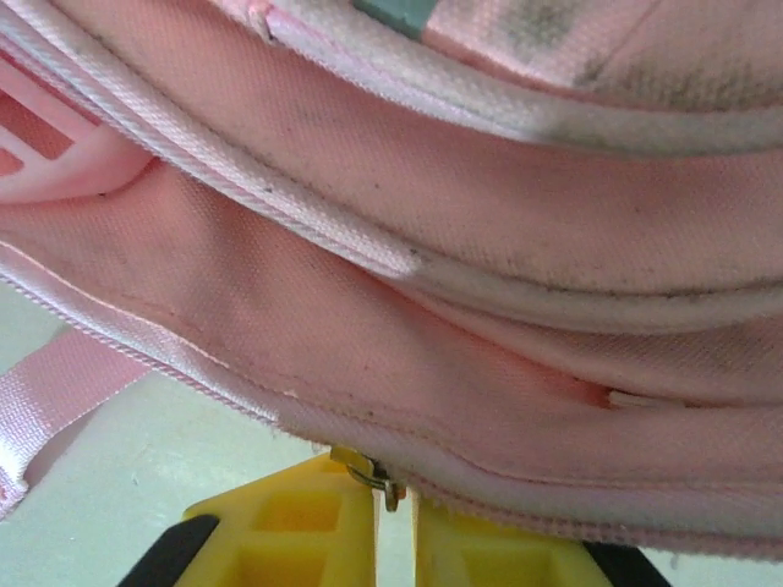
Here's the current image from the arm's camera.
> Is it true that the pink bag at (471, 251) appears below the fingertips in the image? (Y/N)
N
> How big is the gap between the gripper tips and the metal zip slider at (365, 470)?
around 2.5 centimeters
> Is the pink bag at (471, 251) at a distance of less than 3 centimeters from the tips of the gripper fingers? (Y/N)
N
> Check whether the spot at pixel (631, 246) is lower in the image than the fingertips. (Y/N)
N
